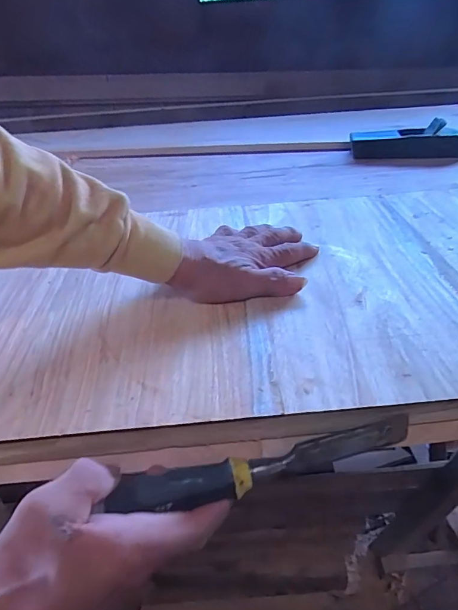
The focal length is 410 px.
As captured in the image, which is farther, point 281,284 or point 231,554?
point 231,554

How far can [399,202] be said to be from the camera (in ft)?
1.978

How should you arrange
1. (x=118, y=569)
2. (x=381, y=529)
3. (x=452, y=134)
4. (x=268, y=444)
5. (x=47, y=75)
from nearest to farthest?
(x=118, y=569), (x=268, y=444), (x=452, y=134), (x=381, y=529), (x=47, y=75)

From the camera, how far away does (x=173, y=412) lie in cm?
30.1

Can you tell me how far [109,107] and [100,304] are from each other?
1130 millimetres

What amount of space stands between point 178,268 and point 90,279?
130mm

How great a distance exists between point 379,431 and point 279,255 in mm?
214

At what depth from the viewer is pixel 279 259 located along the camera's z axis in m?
0.446

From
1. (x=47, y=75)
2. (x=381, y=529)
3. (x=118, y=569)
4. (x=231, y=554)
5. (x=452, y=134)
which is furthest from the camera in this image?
(x=47, y=75)

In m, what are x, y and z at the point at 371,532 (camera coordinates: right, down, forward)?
(0.361, 0.576, 1.022)

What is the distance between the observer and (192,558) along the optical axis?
3.085 feet

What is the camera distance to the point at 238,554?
3.040 feet

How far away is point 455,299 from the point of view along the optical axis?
1.283 ft

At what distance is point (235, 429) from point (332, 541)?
76.6cm

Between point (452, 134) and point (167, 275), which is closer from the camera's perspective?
point (167, 275)

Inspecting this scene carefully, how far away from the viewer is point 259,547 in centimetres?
91.9

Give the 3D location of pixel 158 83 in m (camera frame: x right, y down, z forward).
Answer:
(-0.231, -0.730, 1.370)

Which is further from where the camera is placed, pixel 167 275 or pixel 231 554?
pixel 231 554

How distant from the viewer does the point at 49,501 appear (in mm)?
240

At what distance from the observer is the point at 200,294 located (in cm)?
41.1

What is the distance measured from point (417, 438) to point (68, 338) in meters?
0.315

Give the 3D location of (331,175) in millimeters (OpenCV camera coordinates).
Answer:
(181, -228, 718)

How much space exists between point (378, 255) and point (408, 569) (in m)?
0.834
